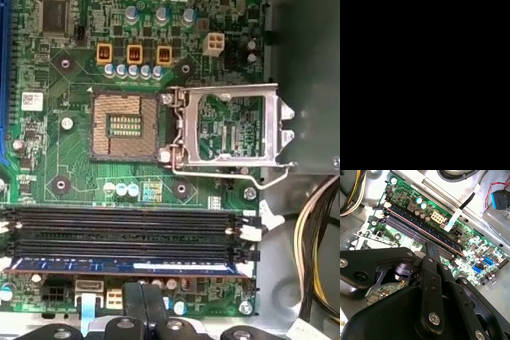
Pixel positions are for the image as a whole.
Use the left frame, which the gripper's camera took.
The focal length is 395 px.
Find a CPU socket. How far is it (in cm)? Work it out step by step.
Pixel: (119, 125)
Edges: (124, 161), (125, 93)
Size in the image = √((125 − 124)² + (161 − 93)²) = 68 px
Physical size ≈ 4.2 cm
Depth = focal length × physical size / size in the image = 395 × 4.2 / 68 = 24.4 cm
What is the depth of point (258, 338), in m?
0.106
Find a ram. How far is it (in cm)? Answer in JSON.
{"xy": [123, 267], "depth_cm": 22.8}
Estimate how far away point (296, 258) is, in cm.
25.6
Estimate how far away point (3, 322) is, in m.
0.256
